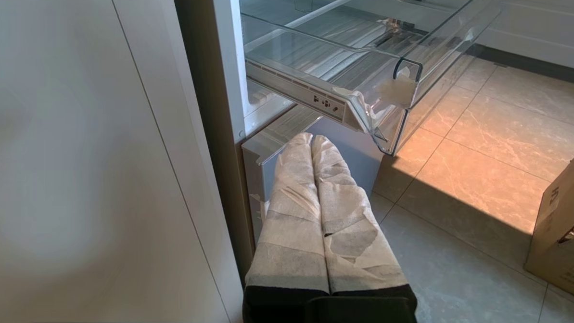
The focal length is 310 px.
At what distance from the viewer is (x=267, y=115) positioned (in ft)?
1.819

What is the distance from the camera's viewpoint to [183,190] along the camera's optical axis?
0.501 m

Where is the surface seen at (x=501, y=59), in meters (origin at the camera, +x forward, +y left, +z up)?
(2.365, -1.615, 0.770)

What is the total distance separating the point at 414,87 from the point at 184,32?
0.291 meters

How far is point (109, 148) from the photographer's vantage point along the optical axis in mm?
362

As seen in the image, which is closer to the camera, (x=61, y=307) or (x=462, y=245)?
(x=61, y=307)

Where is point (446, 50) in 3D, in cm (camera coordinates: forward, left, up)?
(42.0, -21.3, 14.9)

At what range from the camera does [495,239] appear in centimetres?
130.0

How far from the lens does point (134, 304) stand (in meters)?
0.530

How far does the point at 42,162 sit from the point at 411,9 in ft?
2.525

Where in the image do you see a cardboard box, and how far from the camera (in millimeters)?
[562, 226], 1081 millimeters

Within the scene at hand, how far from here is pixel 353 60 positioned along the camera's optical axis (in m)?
0.653

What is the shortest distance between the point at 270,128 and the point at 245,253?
36.7 centimetres

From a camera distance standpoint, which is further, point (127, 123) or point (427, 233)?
point (427, 233)

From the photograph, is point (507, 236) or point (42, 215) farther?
point (507, 236)

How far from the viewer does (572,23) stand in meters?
1.940

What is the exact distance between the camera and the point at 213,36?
1.285ft

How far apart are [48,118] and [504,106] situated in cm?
232.0
